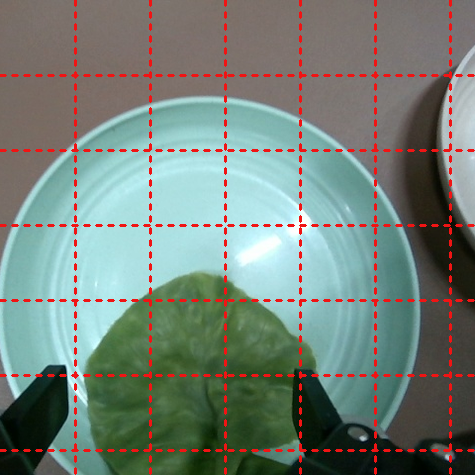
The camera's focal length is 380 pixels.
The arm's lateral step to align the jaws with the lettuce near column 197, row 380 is 7 mm right.
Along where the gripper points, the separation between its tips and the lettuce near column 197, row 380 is 22 mm.
